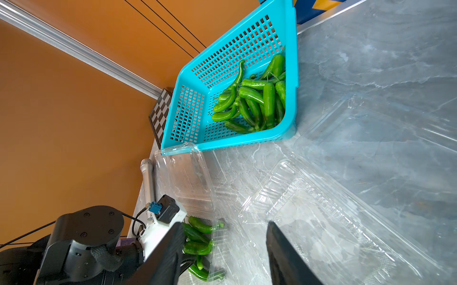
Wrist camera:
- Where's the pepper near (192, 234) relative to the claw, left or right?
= left
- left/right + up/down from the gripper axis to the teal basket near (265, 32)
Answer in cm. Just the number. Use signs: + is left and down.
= [-8.7, -12.6]
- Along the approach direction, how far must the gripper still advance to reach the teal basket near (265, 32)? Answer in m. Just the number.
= 0.339
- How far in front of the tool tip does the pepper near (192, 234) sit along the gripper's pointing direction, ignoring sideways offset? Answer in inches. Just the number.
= 6.6
